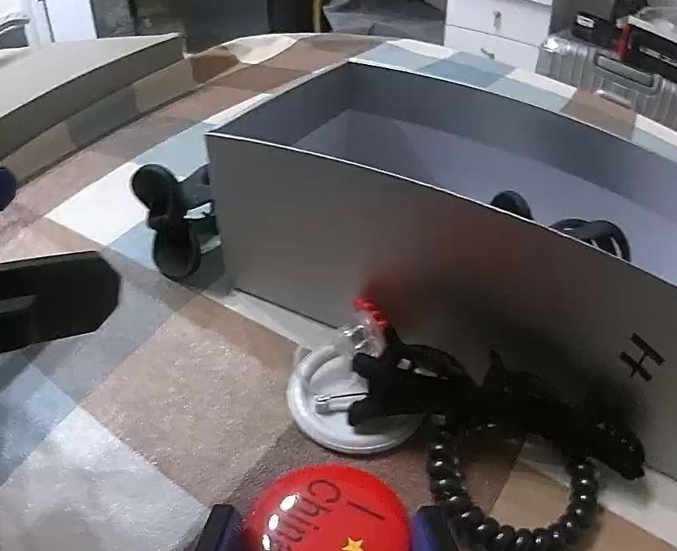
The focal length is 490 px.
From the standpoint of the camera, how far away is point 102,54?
0.34m

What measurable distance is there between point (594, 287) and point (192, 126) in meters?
0.28

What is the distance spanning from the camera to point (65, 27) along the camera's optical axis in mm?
2449

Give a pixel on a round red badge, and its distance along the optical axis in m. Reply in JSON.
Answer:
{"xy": [327, 545], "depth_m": 0.103}

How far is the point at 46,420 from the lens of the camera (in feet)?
0.46

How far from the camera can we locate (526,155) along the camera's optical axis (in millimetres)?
198

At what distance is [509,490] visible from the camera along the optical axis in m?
0.12

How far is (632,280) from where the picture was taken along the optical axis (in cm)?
10.3

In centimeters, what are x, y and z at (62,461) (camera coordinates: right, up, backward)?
(-8.6, -5.3, -12.8)

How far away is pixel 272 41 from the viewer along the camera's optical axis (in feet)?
1.50

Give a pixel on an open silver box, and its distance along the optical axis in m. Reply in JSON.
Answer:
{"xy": [475, 284], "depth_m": 0.130}

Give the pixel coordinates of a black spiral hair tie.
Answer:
(514, 533)

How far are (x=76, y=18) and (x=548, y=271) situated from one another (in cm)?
318.8

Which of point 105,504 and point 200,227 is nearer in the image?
point 105,504

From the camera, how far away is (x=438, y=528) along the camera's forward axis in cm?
9.7

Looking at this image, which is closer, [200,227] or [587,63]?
[200,227]

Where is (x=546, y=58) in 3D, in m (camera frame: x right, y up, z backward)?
(0.545, 0.614, -1.165)

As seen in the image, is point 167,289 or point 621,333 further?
point 167,289

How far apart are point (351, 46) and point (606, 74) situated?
966 mm

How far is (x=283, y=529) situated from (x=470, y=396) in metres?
0.06
